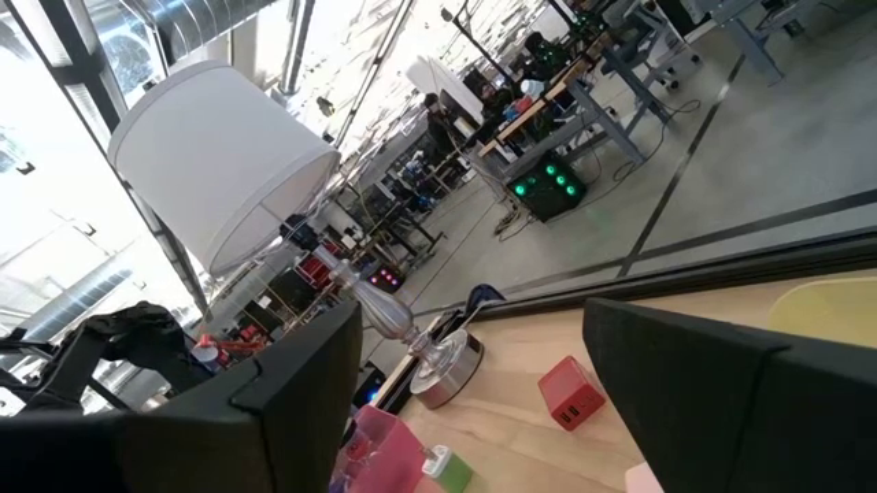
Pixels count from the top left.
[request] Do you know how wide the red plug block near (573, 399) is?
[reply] Around 4.3 cm across.
